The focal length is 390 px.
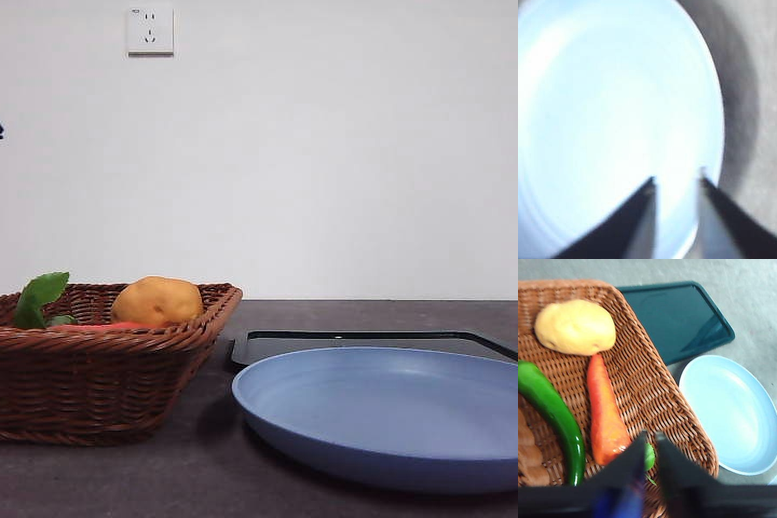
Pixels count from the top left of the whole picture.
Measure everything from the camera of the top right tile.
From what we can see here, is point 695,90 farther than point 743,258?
Yes

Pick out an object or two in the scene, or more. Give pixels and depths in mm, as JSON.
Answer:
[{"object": "blue plate", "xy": [592, 103], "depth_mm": 272}]

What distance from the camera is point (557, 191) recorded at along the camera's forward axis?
28.6 cm

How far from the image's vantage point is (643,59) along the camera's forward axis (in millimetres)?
249

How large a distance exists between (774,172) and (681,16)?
0.324ft

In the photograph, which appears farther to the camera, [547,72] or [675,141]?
[547,72]

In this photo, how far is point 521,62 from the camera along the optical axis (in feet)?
1.000

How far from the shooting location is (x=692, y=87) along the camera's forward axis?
0.227 m

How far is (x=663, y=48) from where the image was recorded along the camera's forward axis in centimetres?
24.0

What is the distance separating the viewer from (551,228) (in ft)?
0.924

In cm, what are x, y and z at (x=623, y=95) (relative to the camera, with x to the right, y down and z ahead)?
(-1.6, -2.2, 25.7)

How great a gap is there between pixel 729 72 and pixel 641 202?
13.0 cm

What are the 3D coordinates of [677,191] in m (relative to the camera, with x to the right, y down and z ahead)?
(0.017, 0.036, 0.232)

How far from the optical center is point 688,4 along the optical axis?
0.235 meters

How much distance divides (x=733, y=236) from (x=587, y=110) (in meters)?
0.198

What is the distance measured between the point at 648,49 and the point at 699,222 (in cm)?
14.7

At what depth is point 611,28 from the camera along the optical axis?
26.6 centimetres

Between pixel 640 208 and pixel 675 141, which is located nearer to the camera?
pixel 640 208
